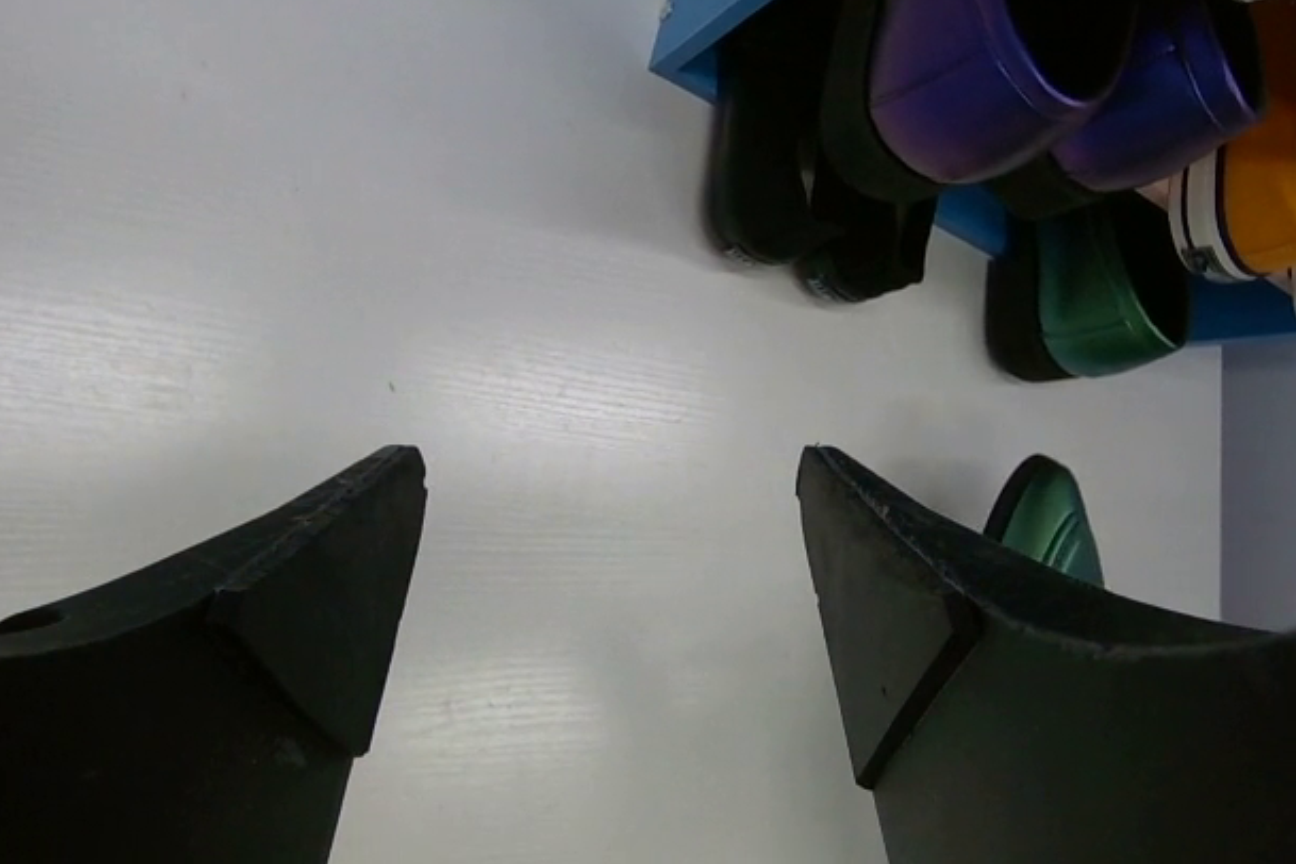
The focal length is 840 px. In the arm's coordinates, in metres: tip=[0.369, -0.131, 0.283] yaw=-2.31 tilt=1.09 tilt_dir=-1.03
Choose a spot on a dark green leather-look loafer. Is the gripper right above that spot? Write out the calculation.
Dark green leather-look loafer: at (1041, 518)
Going straight down, the gripper lands at: (356, 472)
Offset right in the picture ~ 0.342 m
Offset up in the picture ~ -0.028 m
Picture right, in the arm's axes = (cos(yaw), sin(yaw)) = (cos(-2.31), sin(-2.31)) = (-0.674, -0.739)
Picture up, in the arm's axes = (-sin(yaw), cos(yaw)) = (0.739, -0.674)
Move = offset right * picture right + offset up * picture up = 0.342 * (-0.674, -0.739) + (-0.028) * (0.739, -0.674) = (-0.251, -0.234) m
Target = tip + move = (0.369, -0.131) + (-0.251, -0.234) = (0.118, -0.365) m
Length of the move = sqrt((-0.251)**2 + (-0.234)**2) = 0.343 m
Lined up (within 0.02 m)? 0.343 >= 0.02, so no
